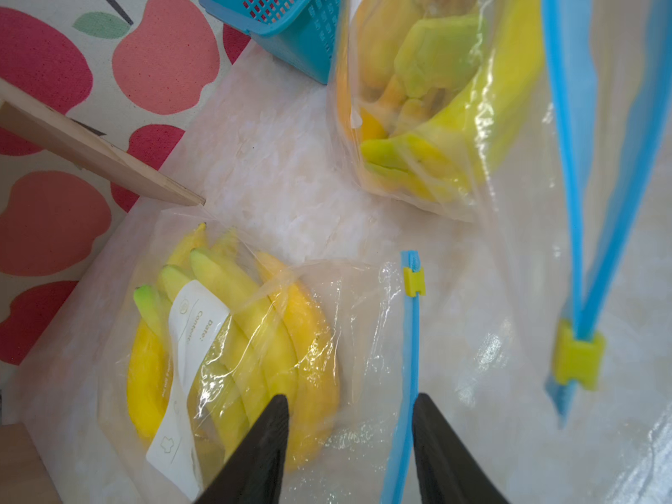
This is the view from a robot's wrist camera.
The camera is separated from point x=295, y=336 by 21.9 centimetres.
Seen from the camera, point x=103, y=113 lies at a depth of 48.1 centimetres.
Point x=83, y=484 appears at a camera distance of 35.7 centimetres.
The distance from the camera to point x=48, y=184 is 47.9 centimetres.
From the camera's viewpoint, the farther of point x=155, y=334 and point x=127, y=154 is point x=127, y=154.
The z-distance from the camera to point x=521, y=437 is 17.2 centimetres.
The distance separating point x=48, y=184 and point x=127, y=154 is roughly 26.1 centimetres.
